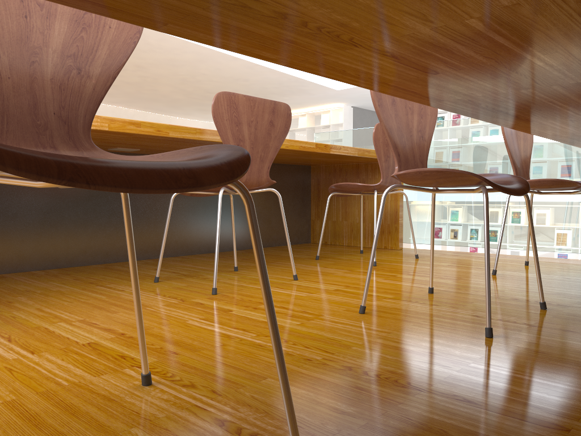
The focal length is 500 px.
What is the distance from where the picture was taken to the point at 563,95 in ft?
3.71

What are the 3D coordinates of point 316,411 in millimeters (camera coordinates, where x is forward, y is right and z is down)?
(774, 40, 297)

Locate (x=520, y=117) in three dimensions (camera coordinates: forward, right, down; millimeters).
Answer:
(1444, 659, -287)

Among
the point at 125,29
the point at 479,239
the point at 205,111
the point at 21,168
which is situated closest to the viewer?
the point at 21,168

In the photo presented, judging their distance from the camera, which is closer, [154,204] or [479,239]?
[154,204]

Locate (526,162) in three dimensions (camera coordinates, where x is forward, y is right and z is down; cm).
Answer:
(230, 108, -25)

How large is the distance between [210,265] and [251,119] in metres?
0.88

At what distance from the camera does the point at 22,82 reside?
2.28ft

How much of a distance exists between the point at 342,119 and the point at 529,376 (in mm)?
10626

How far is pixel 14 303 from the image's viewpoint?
1.56 metres

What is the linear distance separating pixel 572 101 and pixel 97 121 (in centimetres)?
142

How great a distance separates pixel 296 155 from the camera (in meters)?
2.75

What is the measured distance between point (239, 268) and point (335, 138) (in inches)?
61.6

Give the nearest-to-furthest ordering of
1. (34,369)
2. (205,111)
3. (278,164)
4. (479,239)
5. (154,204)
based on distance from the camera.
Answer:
(34,369), (154,204), (479,239), (278,164), (205,111)

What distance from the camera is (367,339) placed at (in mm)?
1168

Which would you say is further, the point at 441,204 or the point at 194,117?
the point at 194,117

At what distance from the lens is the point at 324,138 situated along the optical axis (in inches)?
143

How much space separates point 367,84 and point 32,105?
0.62m

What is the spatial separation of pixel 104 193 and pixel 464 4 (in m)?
2.20

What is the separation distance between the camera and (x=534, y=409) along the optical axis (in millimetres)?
782

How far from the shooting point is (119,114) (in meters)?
11.5

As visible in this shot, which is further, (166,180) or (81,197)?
(81,197)

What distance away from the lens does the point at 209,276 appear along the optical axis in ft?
6.86
